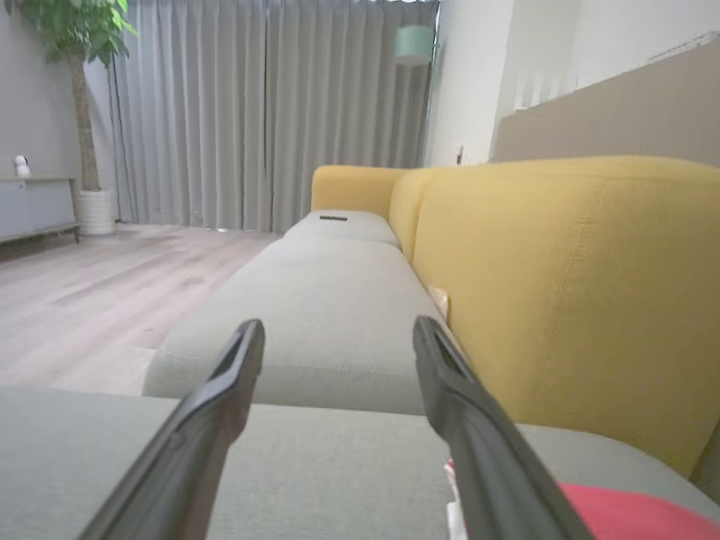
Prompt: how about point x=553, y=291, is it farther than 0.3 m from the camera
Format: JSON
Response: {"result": true}

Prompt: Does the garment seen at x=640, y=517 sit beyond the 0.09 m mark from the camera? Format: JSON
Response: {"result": true}

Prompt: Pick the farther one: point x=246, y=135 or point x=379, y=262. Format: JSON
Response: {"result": "point x=246, y=135"}

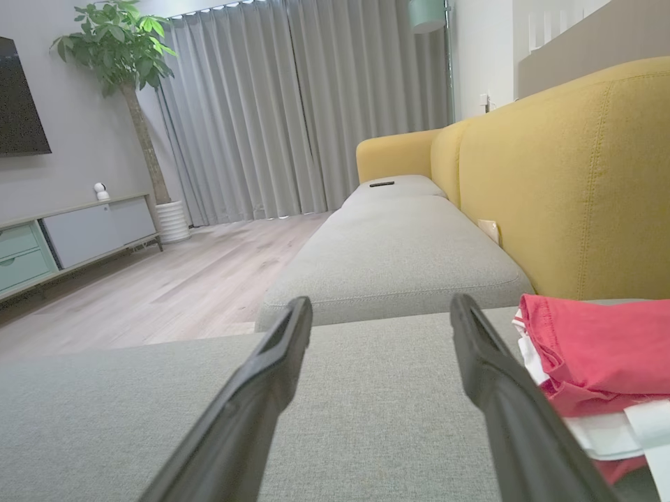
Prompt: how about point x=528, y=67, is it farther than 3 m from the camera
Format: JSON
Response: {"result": false}

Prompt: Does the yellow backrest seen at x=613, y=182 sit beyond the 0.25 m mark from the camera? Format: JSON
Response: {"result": true}

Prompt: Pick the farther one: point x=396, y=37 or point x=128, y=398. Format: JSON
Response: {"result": "point x=396, y=37"}

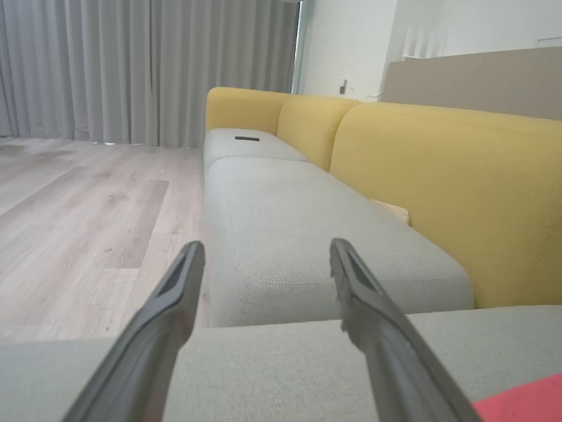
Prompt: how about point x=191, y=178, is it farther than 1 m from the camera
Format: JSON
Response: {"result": true}

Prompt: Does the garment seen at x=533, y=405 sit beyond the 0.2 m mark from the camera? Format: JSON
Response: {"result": true}

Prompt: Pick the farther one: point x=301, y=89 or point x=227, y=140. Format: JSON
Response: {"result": "point x=301, y=89"}

